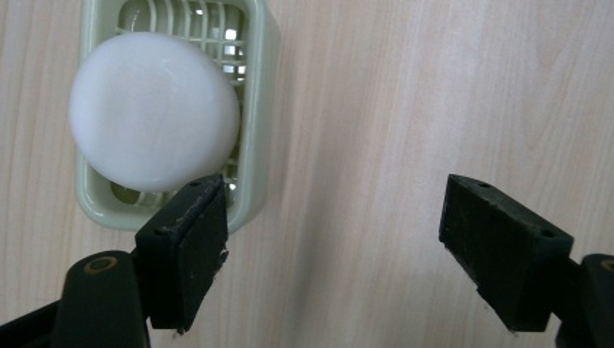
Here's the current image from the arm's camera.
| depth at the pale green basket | 15.7 centimeters |
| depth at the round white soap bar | 12.1 centimeters |
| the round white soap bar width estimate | 6.6 centimeters |
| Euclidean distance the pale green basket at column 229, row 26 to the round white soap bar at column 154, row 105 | 6.3 centimeters |
